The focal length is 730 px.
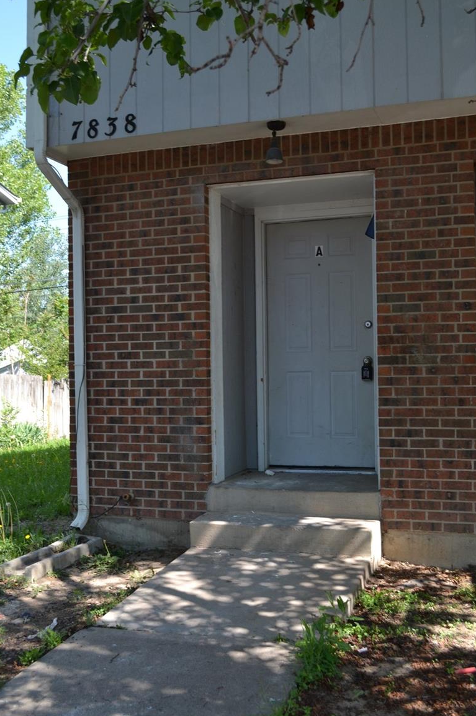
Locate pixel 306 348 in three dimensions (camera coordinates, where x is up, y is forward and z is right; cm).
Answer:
(9, 702, 66)

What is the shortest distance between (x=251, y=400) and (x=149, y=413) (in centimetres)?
116

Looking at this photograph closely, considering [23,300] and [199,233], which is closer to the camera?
[199,233]

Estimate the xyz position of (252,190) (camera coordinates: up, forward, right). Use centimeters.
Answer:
(146, 641, 12)

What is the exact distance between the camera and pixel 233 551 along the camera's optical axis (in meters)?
5.63

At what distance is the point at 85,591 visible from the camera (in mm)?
5372

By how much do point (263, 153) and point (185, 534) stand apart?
10.7 feet

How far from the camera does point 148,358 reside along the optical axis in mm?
6388

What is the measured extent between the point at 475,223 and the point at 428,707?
11.7ft

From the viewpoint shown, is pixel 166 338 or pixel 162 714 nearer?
pixel 162 714

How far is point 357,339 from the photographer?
6.86 m

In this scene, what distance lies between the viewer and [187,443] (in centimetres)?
625

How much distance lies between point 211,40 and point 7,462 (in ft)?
24.2

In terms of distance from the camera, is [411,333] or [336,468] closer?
[411,333]

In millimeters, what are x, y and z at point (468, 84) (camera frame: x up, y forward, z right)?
(1935, 5185, 1632)

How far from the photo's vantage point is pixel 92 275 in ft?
21.6

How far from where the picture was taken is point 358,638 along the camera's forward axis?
169 inches

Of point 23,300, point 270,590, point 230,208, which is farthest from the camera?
point 23,300

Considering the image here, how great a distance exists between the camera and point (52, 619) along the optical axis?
4841 millimetres

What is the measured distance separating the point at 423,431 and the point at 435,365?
52cm

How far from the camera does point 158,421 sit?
635 cm

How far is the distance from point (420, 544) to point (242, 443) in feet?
6.65

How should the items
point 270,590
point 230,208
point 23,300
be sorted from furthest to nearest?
1. point 23,300
2. point 230,208
3. point 270,590
